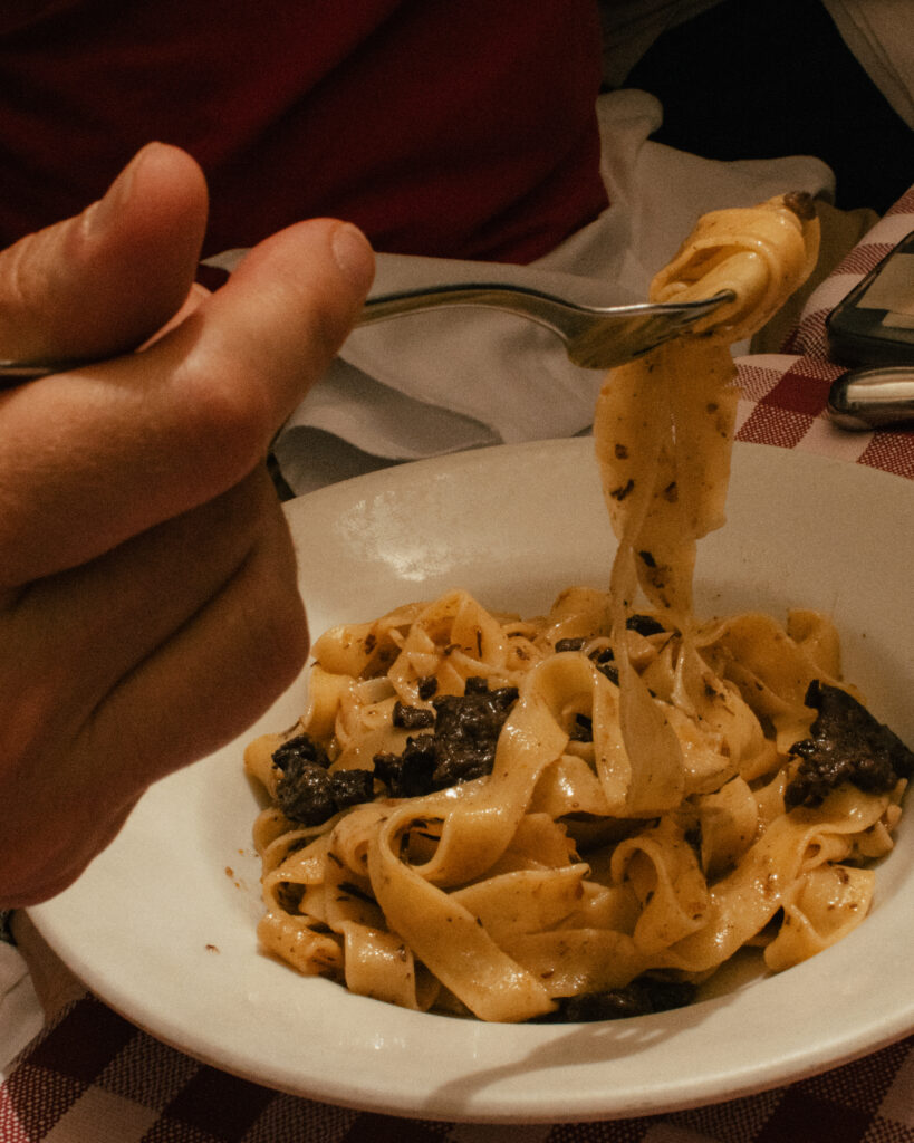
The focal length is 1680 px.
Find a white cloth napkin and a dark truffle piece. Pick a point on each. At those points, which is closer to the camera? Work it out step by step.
White cloth napkin: pixel (510, 351), depth: about 66.5 cm
Dark truffle piece: pixel (622, 1002), depth: about 40.7 cm
Comparison: 40.7 < 66.5
Answer: dark truffle piece
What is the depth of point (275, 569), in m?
0.349
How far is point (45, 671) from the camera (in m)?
0.326
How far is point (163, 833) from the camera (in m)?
0.454
